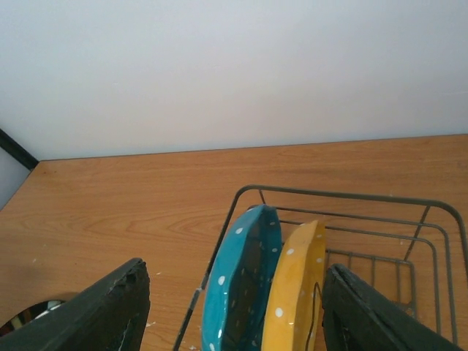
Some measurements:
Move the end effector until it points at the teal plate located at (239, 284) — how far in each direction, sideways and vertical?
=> Right 0.2cm; down 13.6cm
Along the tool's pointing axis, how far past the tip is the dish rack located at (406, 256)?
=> 22.0cm
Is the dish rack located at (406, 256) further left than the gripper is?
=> No
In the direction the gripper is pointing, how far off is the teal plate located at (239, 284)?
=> 11.3cm
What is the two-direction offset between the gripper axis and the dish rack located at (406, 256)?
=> Right 22.9cm; down 20.2cm
